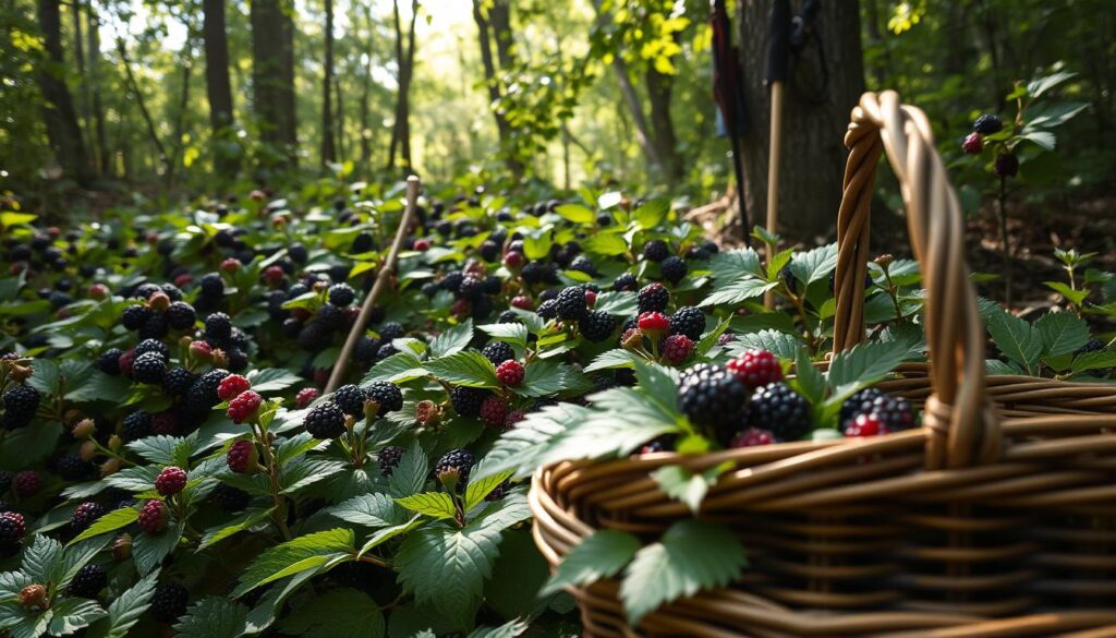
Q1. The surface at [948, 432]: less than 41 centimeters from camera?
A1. yes

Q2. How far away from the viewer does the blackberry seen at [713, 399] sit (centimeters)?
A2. 32.5 centimeters

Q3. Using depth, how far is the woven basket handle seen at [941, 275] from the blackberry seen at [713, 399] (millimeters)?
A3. 100 millimeters

